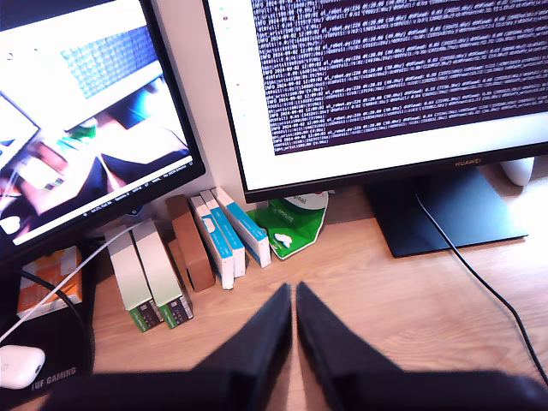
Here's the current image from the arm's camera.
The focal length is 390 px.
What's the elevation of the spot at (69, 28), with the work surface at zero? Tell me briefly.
Its height is 33 cm.
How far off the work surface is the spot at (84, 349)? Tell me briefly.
Its height is 2 cm.
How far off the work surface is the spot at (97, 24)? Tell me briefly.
It's 33 cm up.
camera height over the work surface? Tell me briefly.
The camera is at 42 cm.
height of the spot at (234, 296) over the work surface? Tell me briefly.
It's 0 cm up.
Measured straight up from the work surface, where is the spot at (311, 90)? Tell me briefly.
Its height is 24 cm.
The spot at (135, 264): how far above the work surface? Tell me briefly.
It's 5 cm up.
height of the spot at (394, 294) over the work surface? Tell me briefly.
Its height is 0 cm.
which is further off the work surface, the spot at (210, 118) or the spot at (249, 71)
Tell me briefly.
The spot at (249, 71) is higher.
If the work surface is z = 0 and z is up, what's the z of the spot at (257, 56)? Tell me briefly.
Its height is 28 cm.
